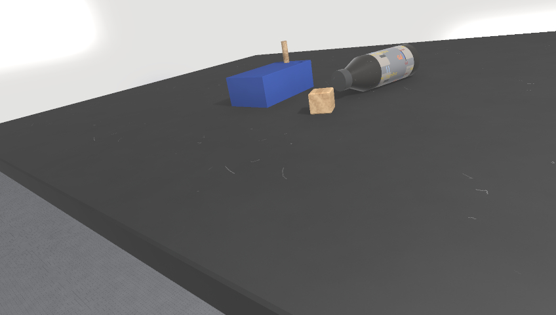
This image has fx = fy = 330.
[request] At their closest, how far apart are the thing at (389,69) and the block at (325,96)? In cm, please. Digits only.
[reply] 4
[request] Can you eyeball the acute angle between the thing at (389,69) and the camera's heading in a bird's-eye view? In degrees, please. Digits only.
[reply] 59
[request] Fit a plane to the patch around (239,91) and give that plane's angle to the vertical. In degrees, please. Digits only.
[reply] 0
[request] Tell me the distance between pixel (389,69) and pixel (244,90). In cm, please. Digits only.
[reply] 22
